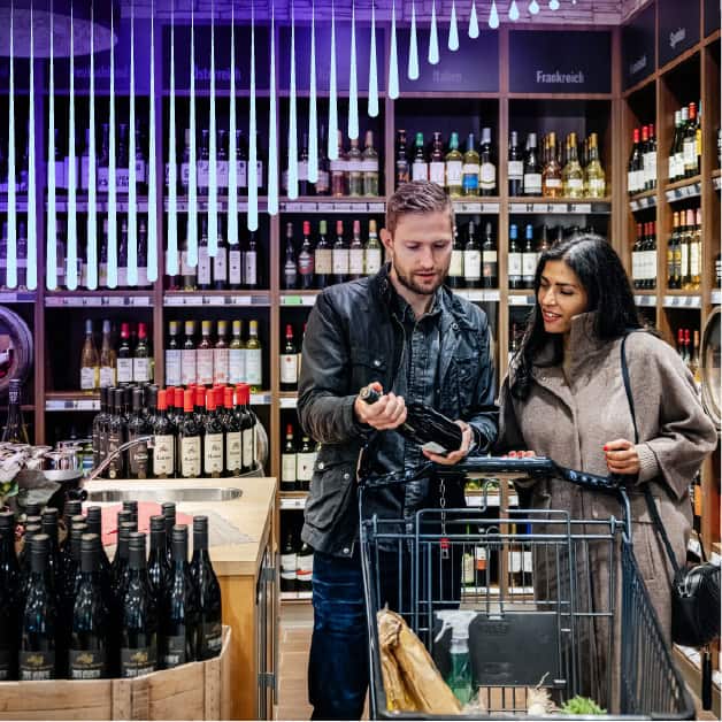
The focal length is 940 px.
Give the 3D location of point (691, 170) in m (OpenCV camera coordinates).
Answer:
(1.34, -0.77, 3.81)

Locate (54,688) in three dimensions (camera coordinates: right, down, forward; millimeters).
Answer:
(-522, 557, 1602)

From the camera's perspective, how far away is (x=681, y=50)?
3.90 m

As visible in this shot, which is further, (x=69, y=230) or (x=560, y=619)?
(x=69, y=230)

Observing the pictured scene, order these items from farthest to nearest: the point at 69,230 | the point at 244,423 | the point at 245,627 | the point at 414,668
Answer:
1. the point at 69,230
2. the point at 244,423
3. the point at 245,627
4. the point at 414,668

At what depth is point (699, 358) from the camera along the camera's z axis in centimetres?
369

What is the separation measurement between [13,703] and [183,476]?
1.69 m

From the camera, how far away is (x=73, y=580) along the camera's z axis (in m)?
1.78

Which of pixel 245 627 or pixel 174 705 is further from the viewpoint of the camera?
pixel 245 627

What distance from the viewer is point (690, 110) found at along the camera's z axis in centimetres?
382

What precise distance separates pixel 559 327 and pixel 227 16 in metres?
3.04

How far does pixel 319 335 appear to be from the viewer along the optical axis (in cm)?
236

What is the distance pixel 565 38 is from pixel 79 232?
2601 mm

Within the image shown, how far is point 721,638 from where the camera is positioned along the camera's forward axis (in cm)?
204

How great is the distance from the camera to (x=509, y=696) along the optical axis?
2.86 meters

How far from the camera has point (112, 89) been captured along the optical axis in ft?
13.1

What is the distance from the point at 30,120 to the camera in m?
4.12

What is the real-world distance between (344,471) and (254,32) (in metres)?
2.98

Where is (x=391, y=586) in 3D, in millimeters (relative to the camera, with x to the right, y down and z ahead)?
(75, 558, 2320)

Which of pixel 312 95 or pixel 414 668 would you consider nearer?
pixel 414 668

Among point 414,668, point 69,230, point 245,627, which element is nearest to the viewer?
point 414,668

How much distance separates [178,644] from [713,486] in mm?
2596

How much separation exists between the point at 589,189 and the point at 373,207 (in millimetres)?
1106
